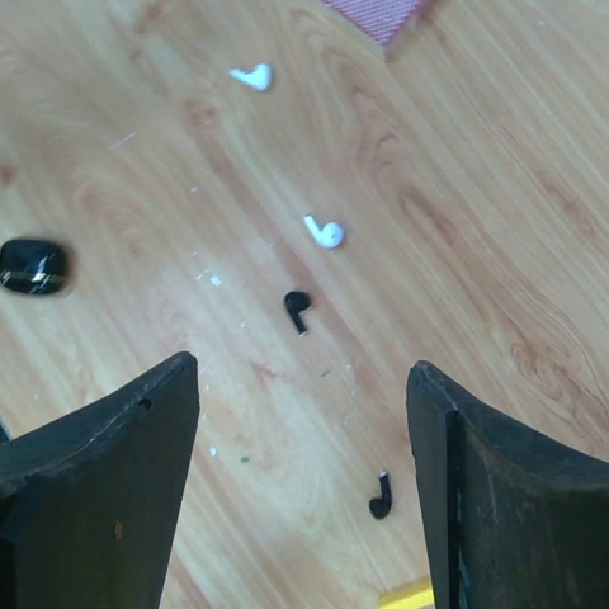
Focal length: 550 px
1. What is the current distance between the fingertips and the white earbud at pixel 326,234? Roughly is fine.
Around 10 in to the white earbud at pixel 326,234.
